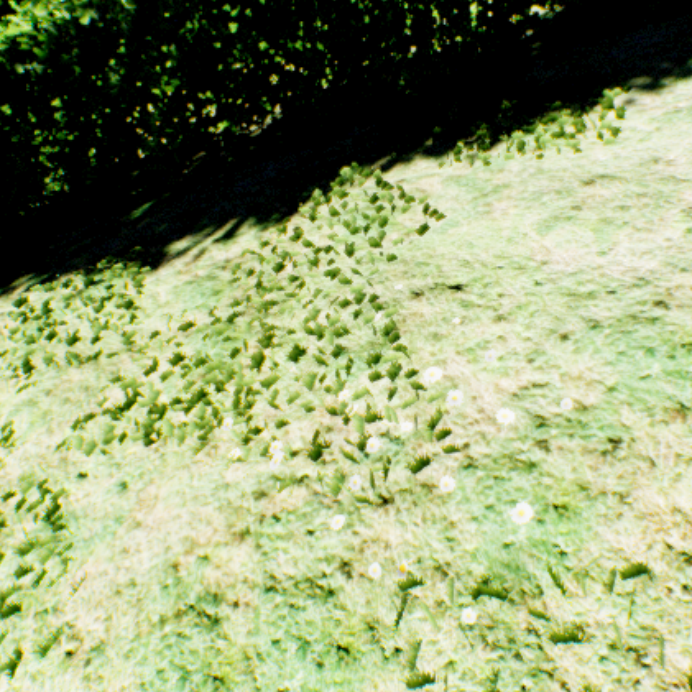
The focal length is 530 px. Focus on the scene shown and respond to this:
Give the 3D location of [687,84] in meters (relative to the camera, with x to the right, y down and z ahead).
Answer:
(2.64, -2.01, 3.56)

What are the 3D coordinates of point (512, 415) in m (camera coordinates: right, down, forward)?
(0.72, 0.28, 2.24)

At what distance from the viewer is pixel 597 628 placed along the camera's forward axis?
1685 millimetres

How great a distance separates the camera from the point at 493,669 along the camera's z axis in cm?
171

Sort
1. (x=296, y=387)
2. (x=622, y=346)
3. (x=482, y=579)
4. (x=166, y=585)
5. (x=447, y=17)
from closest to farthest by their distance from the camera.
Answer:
(x=482, y=579) < (x=622, y=346) < (x=166, y=585) < (x=296, y=387) < (x=447, y=17)

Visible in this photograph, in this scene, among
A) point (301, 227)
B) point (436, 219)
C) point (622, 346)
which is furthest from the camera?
point (301, 227)

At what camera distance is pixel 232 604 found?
7.41 ft

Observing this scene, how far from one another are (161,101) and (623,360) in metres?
6.05

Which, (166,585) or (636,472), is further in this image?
(166,585)

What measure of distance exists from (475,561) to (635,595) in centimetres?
52

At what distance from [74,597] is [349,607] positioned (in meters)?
1.38

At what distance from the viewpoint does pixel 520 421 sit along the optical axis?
7.35ft

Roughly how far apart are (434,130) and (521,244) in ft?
7.01

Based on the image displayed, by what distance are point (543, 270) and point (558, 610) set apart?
1666mm

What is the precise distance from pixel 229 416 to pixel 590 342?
2023 millimetres

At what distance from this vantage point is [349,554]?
7.19 feet

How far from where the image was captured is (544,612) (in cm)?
178

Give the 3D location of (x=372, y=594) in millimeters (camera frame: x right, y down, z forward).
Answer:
(112, 884, 2058)

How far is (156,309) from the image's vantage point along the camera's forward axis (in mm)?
4526

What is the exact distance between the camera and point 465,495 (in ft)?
7.03

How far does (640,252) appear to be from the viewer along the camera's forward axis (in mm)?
2566

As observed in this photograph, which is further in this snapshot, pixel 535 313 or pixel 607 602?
pixel 535 313

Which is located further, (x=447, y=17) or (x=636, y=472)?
(x=447, y=17)
